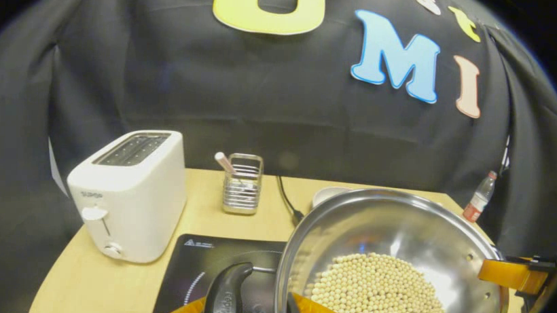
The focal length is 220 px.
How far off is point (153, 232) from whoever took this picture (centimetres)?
Around 26.1 cm.
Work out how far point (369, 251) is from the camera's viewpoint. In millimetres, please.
Around 228 mm.
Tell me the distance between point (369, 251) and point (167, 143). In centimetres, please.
Around 36.3 cm.
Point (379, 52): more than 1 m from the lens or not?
No.
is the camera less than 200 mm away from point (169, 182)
No.
